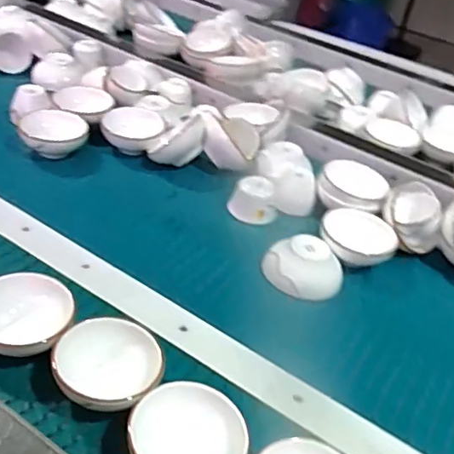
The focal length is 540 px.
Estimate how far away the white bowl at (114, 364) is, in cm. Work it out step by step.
Endpoints: (50, 364), (164, 364)
Real span ≈ 11.7 cm
Span in the image = 164 - 50 = 114 px
Depth = focal length · real span / span in the image = 540 · 11.7 / 114 = 55.4 cm
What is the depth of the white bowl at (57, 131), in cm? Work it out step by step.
Endpoints: (17, 134), (89, 134)
Real span ≈ 12.2 cm
Span in the image = 89 - 17 = 72 px
Depth = focal length · real span / span in the image = 540 · 12.2 / 72 = 91.5 cm
